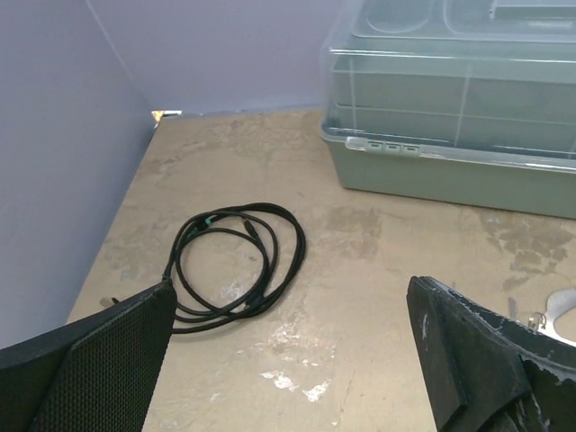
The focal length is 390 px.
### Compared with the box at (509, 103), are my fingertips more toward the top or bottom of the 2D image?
The fingertips are closer to the bottom edge than the box at (509, 103).

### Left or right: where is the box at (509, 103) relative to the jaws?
Right, as far as I can tell.

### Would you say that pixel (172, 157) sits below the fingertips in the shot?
No.

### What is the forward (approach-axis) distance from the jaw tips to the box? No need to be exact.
0.24 meters or so.

